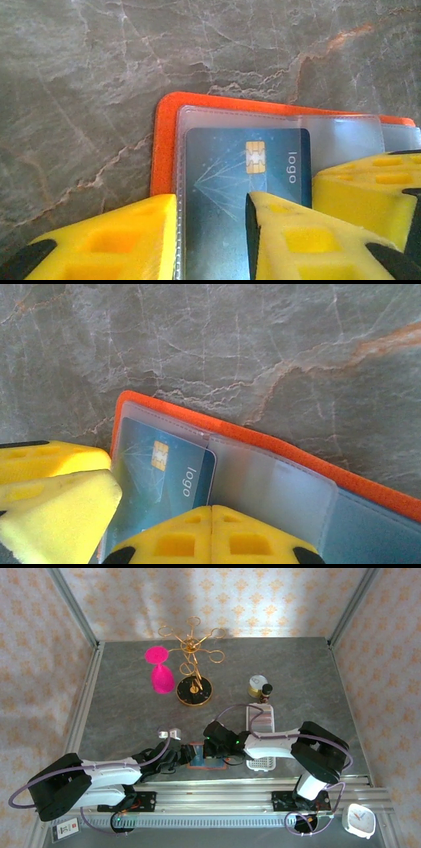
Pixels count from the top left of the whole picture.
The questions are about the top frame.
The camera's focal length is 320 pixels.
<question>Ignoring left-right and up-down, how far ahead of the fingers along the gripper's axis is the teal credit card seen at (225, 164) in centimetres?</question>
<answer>1.5 cm</answer>
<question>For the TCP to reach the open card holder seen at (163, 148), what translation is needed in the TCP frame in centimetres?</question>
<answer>1.4 cm left, 1.4 cm up, 1.0 cm forward</answer>
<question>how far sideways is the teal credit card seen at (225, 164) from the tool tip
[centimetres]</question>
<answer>0.5 cm right</answer>
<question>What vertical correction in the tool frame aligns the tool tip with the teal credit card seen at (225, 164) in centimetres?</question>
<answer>0.5 cm up</answer>
